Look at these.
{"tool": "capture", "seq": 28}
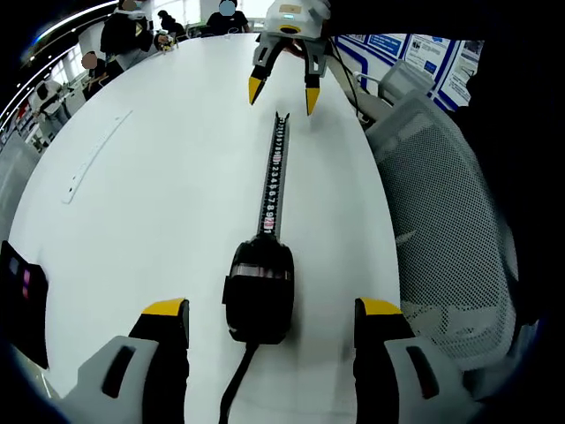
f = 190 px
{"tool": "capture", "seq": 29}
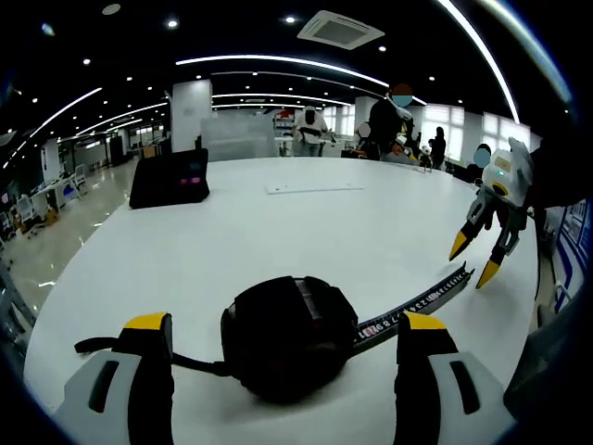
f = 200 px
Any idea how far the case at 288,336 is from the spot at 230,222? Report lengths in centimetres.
30.8 cm.
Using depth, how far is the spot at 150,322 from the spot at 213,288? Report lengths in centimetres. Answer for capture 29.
13.5 cm.
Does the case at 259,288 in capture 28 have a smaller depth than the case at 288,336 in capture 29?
No.
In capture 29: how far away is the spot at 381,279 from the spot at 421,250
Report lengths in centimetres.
12.7 cm.
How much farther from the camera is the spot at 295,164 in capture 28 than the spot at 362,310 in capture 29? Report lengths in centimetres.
8.4 cm.
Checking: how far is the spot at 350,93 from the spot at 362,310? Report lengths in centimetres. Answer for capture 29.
727.4 cm.
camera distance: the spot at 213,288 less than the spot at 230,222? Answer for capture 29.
Yes.
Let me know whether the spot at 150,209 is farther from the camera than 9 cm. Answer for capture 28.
Yes.
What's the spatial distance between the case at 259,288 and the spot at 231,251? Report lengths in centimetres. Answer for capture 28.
10.9 cm.
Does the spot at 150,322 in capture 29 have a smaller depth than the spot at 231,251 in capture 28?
Yes.
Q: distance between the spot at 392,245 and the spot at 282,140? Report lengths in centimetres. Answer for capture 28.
23.0 cm.
